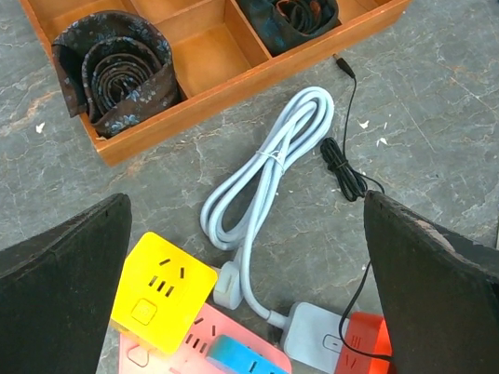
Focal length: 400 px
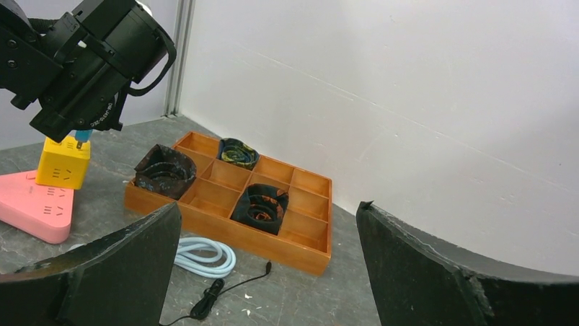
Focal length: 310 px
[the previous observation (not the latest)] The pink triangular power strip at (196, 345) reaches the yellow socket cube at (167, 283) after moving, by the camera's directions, 0.014 m left, 0.060 m up and 0.041 m back.
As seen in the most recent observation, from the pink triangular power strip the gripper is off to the right.
